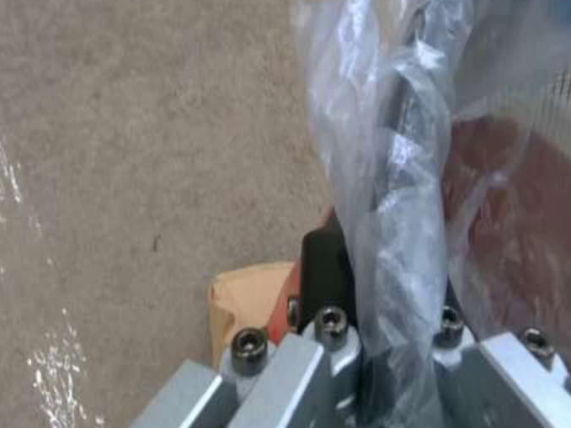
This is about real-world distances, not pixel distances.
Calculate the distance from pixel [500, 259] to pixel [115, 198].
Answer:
14.4 inches
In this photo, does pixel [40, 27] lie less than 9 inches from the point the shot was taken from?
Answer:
no
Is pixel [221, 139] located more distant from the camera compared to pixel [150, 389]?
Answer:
yes
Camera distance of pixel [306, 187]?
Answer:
18.7 inches
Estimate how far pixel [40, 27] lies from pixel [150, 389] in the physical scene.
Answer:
12.5 inches
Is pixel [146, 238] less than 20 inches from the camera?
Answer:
yes
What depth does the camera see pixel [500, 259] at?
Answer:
8.0 inches
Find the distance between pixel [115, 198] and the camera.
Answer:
17.1 inches
